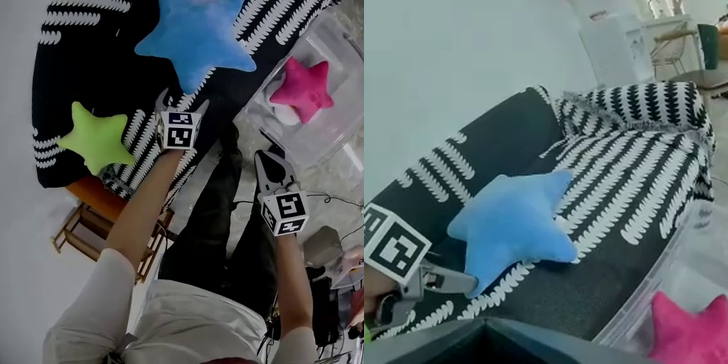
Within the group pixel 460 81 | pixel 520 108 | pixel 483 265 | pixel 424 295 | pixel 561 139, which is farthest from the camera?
pixel 561 139

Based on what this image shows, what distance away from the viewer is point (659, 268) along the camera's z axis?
412 millimetres

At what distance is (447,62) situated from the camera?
2.217 feet

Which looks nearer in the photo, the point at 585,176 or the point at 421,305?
the point at 421,305

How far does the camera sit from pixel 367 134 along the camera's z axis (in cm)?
50.4

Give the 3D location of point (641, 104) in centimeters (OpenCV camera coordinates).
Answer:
(33.4, -27.4, 67.4)

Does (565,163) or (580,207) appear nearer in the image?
(580,207)

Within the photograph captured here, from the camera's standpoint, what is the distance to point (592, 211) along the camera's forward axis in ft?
1.604

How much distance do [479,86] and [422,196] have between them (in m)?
0.517

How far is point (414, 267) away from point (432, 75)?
752mm

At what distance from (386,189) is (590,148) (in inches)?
30.10

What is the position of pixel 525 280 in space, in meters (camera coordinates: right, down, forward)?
(-0.038, 0.208, 0.377)

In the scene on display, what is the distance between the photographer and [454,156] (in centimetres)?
66.7

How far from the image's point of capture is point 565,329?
0.293m

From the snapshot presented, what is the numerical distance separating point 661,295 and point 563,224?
31.7cm

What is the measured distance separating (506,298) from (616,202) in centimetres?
35.0

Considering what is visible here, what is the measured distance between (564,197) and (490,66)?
26.14 inches

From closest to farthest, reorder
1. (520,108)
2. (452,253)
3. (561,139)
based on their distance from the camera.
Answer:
(452,253)
(520,108)
(561,139)

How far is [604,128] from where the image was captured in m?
0.818

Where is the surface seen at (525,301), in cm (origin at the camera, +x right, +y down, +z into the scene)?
(-3.3, 23.8, 34.0)

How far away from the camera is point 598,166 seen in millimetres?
637

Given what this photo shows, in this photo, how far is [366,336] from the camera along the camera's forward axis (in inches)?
10.60

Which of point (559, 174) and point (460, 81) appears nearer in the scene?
point (559, 174)
